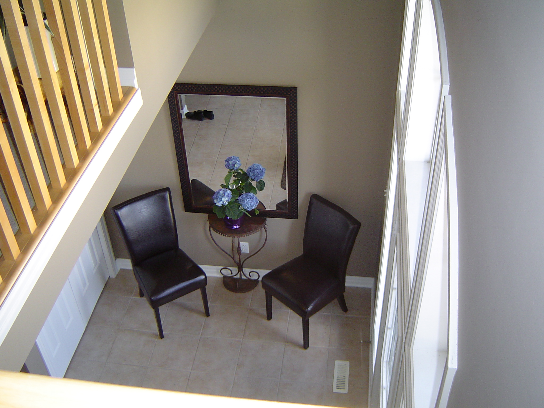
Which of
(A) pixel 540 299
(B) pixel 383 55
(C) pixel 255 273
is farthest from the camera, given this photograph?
(C) pixel 255 273

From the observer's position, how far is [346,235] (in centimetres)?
342

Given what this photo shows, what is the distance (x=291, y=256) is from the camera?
13.4 feet

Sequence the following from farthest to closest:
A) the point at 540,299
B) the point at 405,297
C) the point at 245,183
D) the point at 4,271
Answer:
the point at 245,183
the point at 405,297
the point at 4,271
the point at 540,299

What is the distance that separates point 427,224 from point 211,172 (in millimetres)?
2615

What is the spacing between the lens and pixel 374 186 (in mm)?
3541

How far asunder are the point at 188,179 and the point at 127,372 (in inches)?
60.3

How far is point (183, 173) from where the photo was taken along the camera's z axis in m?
3.73

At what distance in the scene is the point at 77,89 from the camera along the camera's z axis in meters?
1.40

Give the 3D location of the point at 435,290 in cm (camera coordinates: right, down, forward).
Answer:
(44, 23, 126)

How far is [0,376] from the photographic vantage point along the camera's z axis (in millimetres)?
403

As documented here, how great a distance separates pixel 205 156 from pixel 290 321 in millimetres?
1498

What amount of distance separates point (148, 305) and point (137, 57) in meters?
2.78

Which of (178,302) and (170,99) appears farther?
(178,302)

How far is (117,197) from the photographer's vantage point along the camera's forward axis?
401 centimetres

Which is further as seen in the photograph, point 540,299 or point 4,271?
point 4,271

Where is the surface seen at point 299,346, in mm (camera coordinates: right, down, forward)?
(216, 1112, 3680)

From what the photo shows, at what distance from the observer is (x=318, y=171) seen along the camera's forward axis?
11.7ft

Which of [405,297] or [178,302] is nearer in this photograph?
[405,297]

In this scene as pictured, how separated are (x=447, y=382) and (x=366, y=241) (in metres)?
2.96

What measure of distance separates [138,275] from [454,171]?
319 cm

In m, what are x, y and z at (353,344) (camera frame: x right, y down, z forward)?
(0.63, 1.09, 3.67)

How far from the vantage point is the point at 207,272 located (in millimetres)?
4309
